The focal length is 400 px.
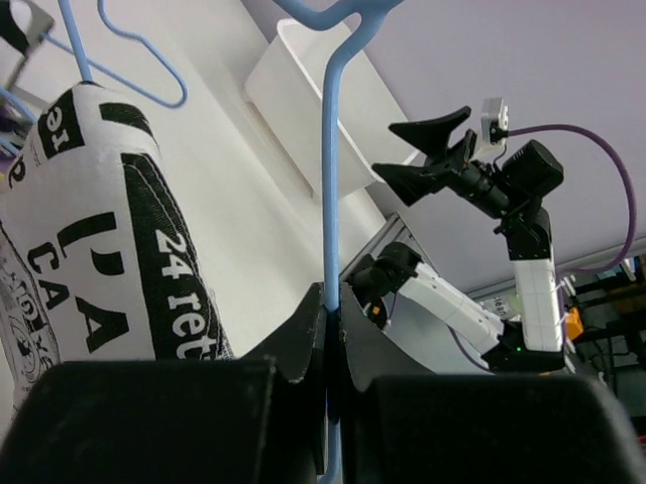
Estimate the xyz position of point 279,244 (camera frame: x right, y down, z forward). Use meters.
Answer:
(-0.090, 0.004, 0.722)

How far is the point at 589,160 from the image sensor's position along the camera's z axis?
0.765 meters

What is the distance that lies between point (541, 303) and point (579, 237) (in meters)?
0.306

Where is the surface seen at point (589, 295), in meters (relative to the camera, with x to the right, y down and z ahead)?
(2.337, 0.477, 3.483)

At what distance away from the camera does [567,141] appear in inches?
30.29

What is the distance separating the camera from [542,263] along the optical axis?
589 mm

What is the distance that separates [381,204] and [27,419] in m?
1.037

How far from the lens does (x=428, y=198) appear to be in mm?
989

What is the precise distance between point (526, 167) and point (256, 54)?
2.124ft

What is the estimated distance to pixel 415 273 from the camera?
716 mm

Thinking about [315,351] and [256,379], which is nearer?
[256,379]

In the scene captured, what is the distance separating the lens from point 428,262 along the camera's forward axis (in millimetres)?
1056

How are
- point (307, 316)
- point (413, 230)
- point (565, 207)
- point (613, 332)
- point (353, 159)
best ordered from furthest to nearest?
1. point (613, 332)
2. point (413, 230)
3. point (565, 207)
4. point (353, 159)
5. point (307, 316)

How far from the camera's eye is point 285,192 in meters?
0.784

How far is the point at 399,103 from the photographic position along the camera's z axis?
91.8 cm

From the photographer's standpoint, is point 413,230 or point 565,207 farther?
point 413,230

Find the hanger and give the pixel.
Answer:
(329, 151)

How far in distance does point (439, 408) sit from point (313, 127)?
73.7cm
